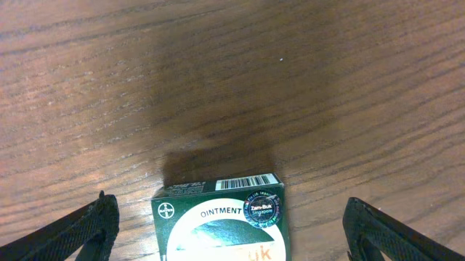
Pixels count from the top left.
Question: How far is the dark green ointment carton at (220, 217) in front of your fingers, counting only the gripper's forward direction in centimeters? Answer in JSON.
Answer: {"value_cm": 0.9}

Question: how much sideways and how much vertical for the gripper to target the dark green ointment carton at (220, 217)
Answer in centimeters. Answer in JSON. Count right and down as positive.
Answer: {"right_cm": -0.4, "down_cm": 1.0}

